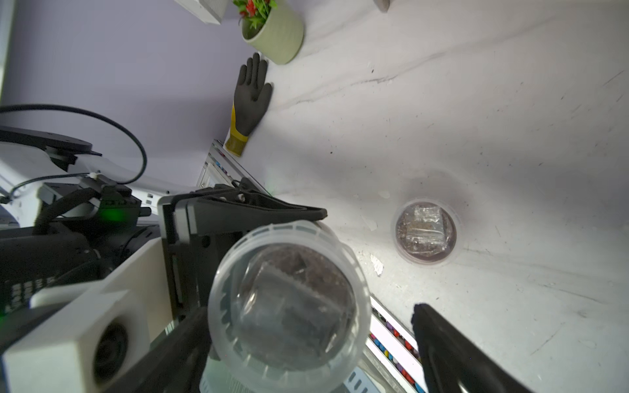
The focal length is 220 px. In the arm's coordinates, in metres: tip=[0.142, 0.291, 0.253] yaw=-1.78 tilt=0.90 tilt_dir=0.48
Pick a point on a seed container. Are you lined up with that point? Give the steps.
Seed container: pixel (289, 306)
Where the gripper would land if lowered vertically: (312, 317)
Error right in the image ≈ -0.009 m
Error up in the image ≈ 0.003 m
Image right, in the arm's axes = (cos(yaw), sin(yaw)) = (cos(-1.78), sin(-1.78)) = (-0.208, -0.978)
Image up, in the arm's axes = (-sin(yaw), cos(yaw)) = (0.978, -0.208)
Move = error right × image right + error up × image up = -0.009 × (-0.208, -0.978) + 0.003 × (0.978, -0.208) = (0.005, 0.008) m
Goal = tip + move = (0.142, 0.291) + (0.005, 0.008) = (0.147, 0.299) m
Length of the move = √(0.005² + 0.008²) = 0.009 m
Lined up (within 0.02 m)? 0.009 < 0.02, so yes
